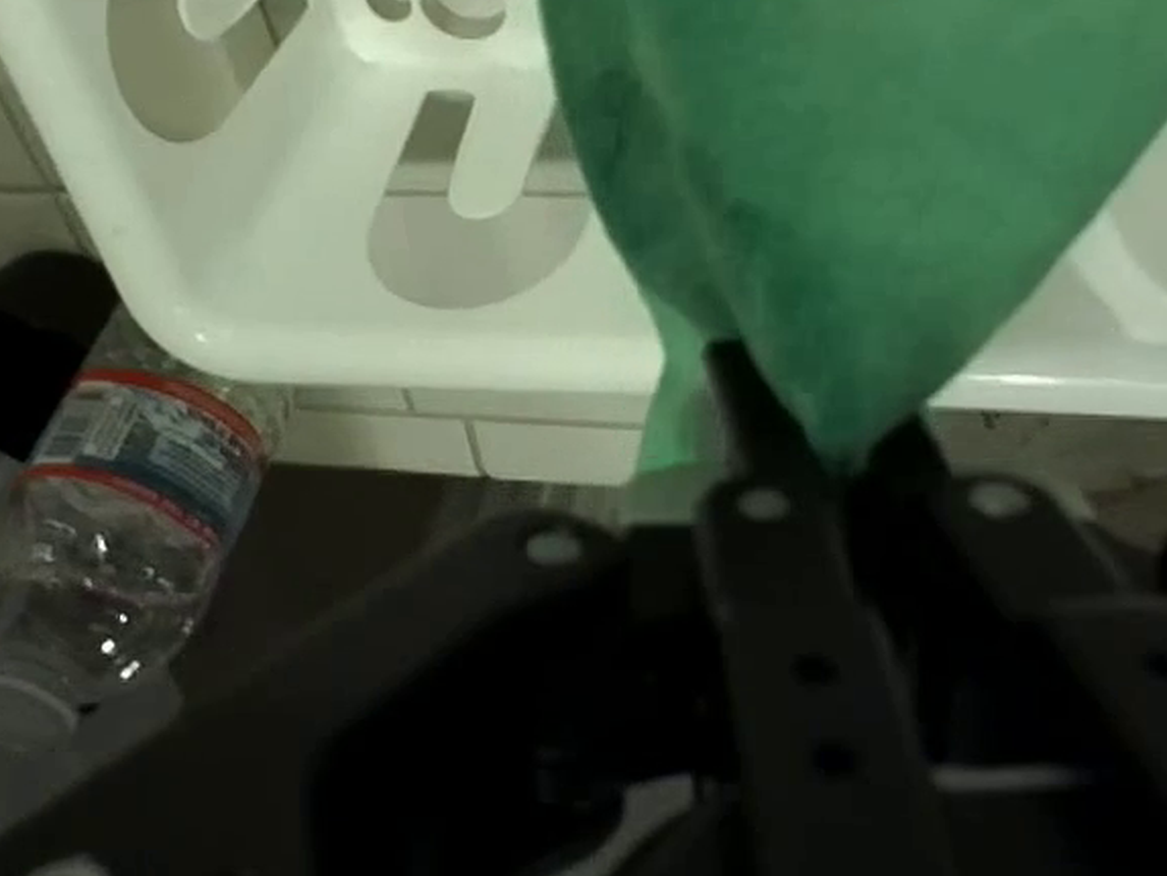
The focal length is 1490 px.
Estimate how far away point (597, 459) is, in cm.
55.6
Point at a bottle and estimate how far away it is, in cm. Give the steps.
Position in the image: (143, 473)
Edges: (22, 476), (216, 571)
Apparent span = √((216 - 22)² + (571 - 476)²) = 216 px
True span ≈ 5.8 cm
Depth = focal length · true span / apparent span = 1490 · 5.8 / 216 = 40.0 cm
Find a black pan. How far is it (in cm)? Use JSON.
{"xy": [7, 335], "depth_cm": 51.9}
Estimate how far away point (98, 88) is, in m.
0.326
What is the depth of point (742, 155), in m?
0.138
